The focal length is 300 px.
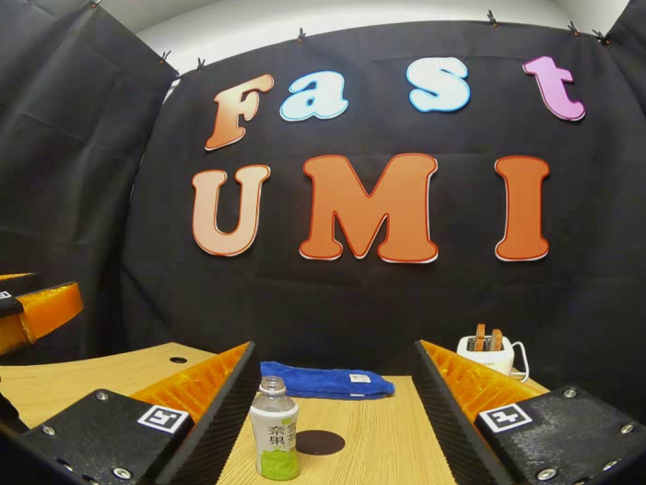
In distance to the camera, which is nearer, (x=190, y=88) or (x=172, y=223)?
(x=172, y=223)

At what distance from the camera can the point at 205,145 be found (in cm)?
89.5

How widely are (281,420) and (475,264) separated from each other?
538 millimetres

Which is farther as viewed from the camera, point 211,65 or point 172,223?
point 211,65

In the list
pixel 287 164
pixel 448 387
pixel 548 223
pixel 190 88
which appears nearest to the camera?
pixel 448 387

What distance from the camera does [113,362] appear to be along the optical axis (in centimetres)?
55.7

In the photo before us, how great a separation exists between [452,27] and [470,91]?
1.390 ft

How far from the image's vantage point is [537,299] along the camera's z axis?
21.42 inches

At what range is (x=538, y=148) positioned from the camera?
57.1cm

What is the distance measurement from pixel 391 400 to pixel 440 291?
0.300 meters

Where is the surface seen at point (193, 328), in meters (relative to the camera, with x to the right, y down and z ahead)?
(-0.388, 0.301, 0.794)

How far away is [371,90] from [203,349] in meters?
1.015

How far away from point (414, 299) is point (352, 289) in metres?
0.147

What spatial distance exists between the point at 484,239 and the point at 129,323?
1.145 m

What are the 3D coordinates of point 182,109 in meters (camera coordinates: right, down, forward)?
(-0.591, -0.609, 0.999)

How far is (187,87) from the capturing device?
1.041 meters

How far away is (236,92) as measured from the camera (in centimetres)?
92.6

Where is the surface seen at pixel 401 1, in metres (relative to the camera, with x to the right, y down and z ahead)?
(0.372, -1.314, 0.917)

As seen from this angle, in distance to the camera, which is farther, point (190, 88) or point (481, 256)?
point (190, 88)

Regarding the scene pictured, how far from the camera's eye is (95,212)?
31.00 inches

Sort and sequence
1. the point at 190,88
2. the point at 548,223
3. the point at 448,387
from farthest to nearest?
the point at 190,88 > the point at 548,223 > the point at 448,387

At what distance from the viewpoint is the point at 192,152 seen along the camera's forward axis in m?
0.907

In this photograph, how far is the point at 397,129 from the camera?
69.9 cm
